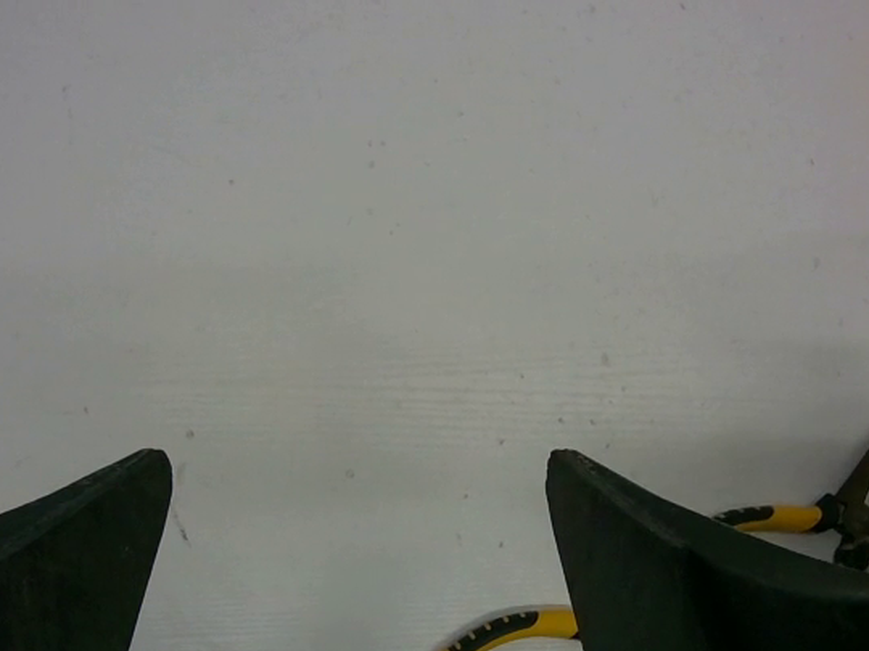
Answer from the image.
Counting only the direction the gripper points, the pliers @ 844,510 is ahead of the jaw tips by 8.3 cm.
To reach the pliers @ 844,510, the hand has to go right.
